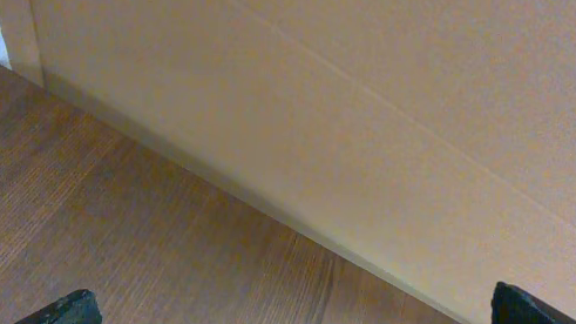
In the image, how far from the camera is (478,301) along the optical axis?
1.392ft

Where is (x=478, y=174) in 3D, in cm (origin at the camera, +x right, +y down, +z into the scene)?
(15.6, 1.0, 31.5)

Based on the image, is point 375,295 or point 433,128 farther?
point 375,295

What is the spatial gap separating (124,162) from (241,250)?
0.488 feet

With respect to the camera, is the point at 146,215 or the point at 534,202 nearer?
the point at 534,202

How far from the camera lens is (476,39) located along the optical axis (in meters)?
0.247

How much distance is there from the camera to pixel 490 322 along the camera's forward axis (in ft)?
0.288

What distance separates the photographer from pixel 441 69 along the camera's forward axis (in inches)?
10.60

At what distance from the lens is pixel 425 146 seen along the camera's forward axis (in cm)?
31.6

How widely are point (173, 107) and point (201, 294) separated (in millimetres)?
191

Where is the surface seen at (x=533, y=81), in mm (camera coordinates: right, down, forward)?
(160, -52, 251)

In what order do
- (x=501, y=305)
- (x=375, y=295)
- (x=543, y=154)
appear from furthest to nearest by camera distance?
(x=375, y=295) → (x=543, y=154) → (x=501, y=305)

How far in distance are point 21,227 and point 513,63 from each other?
0.398 meters

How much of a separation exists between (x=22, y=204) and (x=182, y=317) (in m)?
0.172

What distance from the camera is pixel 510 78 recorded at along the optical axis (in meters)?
0.255

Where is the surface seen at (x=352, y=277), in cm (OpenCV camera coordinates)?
(7.1, 12.7, 41.6)

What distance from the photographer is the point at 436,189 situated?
0.342 meters

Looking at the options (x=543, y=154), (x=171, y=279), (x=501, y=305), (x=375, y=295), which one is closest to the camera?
(x=501, y=305)

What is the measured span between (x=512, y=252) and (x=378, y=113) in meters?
0.192

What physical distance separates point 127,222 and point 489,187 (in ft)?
1.063

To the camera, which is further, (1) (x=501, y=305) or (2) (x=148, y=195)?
(2) (x=148, y=195)

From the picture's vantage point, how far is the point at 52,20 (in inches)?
14.98

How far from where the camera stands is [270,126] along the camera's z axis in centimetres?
36.7
